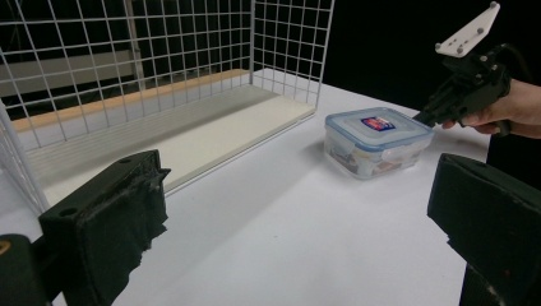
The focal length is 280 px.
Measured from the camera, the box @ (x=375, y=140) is 31.6 cm away.
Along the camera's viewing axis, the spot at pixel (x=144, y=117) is 40.0 cm out.
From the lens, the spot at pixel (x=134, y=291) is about 19.8 cm away.
